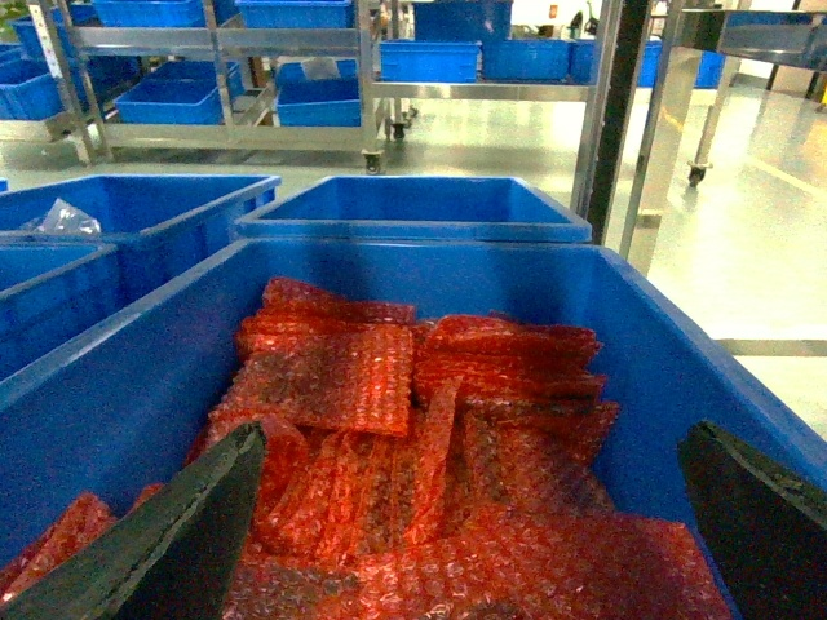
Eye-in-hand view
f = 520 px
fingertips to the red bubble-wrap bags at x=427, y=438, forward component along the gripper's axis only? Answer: 7.0 inches
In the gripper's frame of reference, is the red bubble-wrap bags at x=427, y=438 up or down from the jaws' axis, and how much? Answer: 6.5 inches down
